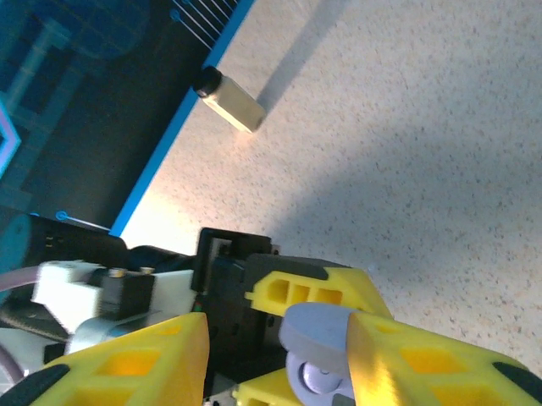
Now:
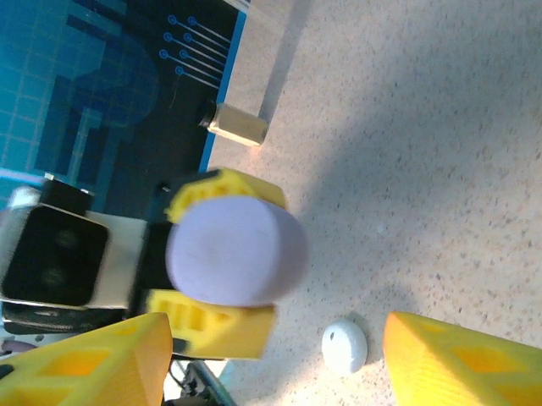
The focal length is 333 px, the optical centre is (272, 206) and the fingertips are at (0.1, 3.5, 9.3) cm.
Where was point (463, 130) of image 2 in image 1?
[481, 201]
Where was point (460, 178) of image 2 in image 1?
[467, 245]
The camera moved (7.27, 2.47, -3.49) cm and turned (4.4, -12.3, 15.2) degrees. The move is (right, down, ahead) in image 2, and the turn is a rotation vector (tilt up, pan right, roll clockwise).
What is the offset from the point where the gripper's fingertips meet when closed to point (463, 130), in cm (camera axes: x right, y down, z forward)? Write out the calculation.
In image 1: (481, 201)
Lens distortion: small
With the camera's turn undone = (481, 201) rotated by (-4.4, 12.3, -15.2) degrees = (589, 153)
Shift in x = 589 − 463 = 126 px
Pixels from centre = 589 − 272 = 317 px
Depth = (focal length × move right − pixels from centre × move ahead) ÷ shift = (333 × 7.27 − 317 × (-3.49)) ÷ 126 = (2420.91 − (-1106.33)) ÷ 126 = 3527.24 ÷ 126 = 28.0 cm
Right of the camera ≈ 16.3 cm
Down from the camera ≈ -6.5 cm
From the fingertips = (right, down, depth) − fingertips = (16.3, -6.5, 28.0) − (0.1, 3.5, 9.3) = (16.2, -10.0, 18.7) cm
If I closed now, would that point be between the fingertips? no
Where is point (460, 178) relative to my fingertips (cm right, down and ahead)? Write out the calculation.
In image 1: (467, 245)
Lens distortion: small
With the camera's turn undone = (467, 245) rotated by (-4.4, 12.3, -15.2) degrees = (588, 207)
Shift in x = 588 − 460 = 128 px
Pixels from centre = 588 − 272 = 316 px
Depth = (focal length × move right − pixels from centre × move ahead) ÷ shift = (333 × 7.27 − 316 × (-3.49)) ÷ 128 = (2420.91 − (-1102.84)) ÷ 128 = 3523.75 ÷ 128 = 27.5 cm
Right of the camera ≈ 15.7 cm
Down from the camera ≈ -2.4 cm
From the fingertips = (right, down, depth) − fingertips = (15.7, -2.4, 27.5) − (0.1, 3.5, 9.3) = (15.6, -5.9, 18.2) cm
If I closed now, would that point be between the fingertips? no
